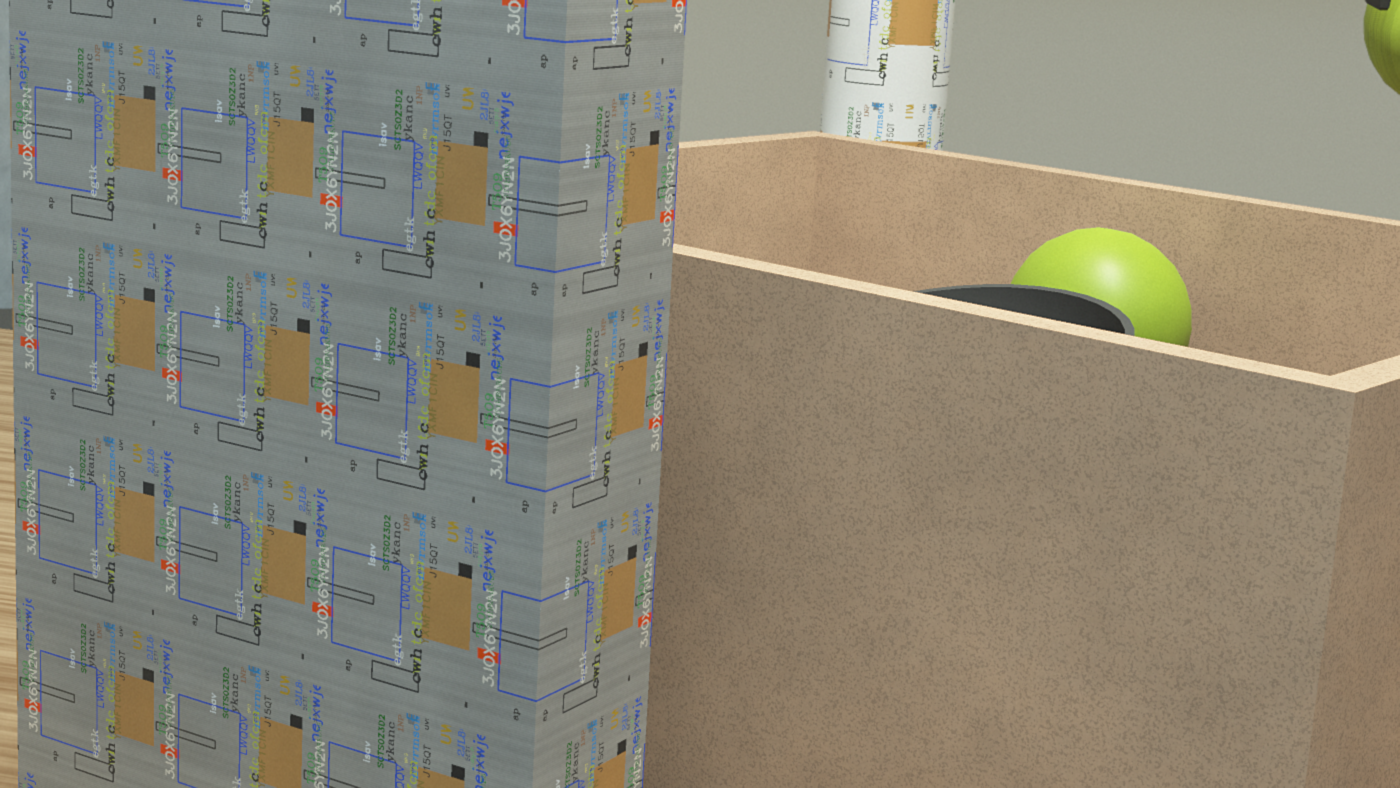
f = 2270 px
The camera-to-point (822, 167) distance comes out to 1.012 meters.
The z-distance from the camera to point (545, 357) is 0.583 meters.
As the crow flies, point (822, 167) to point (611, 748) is 0.429 meters.
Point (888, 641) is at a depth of 0.660 meters.
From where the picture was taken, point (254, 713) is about 0.659 meters away.
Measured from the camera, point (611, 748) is 0.642 meters away.
